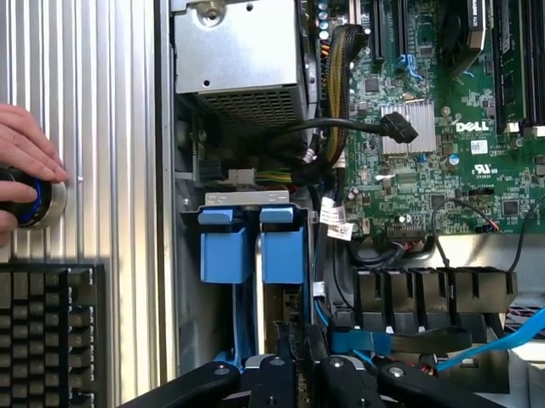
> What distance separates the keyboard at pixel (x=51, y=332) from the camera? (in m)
0.324 metres or so.
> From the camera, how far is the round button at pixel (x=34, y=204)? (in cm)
It's roughly 33.6 centimetres from the lens.
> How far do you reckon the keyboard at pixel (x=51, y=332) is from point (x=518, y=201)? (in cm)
It's about 44.6 centimetres.
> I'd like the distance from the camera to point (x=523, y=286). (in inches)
Roughly 11.4 inches from the viewpoint.
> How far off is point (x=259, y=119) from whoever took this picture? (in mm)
219 millimetres.
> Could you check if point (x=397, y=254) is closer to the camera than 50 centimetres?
yes
